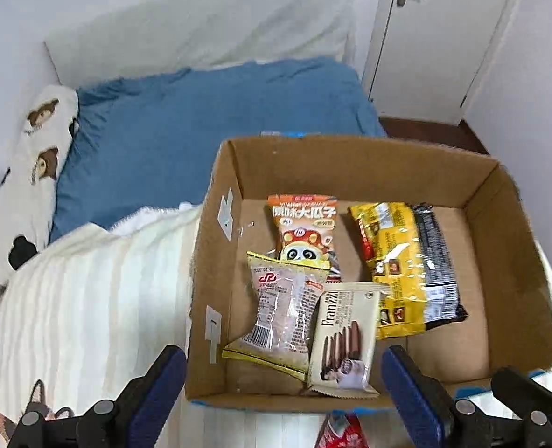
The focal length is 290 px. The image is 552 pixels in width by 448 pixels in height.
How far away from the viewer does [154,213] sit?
459 mm

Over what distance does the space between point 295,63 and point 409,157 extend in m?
1.251

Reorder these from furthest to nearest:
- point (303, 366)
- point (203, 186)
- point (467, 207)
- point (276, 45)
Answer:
1. point (276, 45)
2. point (203, 186)
3. point (467, 207)
4. point (303, 366)

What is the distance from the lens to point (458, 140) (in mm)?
1673

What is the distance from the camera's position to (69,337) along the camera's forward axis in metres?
0.246

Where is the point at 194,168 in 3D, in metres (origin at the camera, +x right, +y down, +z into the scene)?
(-0.263, -0.187, 0.891)

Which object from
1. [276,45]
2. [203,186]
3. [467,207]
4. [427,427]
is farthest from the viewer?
[276,45]

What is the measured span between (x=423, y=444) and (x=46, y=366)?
0.374 meters

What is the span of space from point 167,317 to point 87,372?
11.9cm

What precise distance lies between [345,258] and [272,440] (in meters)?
0.204

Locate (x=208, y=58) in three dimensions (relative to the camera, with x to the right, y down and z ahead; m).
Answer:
(-0.334, -0.840, 1.227)

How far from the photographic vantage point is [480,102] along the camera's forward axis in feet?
4.837

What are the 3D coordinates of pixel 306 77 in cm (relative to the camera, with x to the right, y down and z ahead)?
(13.9, -70.1, 122.1)

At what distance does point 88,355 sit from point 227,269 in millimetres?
189

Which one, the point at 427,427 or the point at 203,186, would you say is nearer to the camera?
the point at 427,427

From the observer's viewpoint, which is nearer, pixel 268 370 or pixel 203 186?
pixel 268 370

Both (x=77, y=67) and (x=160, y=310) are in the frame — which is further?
(x=77, y=67)

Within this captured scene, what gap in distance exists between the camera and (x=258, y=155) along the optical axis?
28.6cm

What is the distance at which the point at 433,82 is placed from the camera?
1.508 m

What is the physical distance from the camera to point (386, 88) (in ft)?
5.289

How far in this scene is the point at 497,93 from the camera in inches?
50.85

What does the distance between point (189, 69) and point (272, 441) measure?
4.816 ft

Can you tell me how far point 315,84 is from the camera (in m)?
1.197
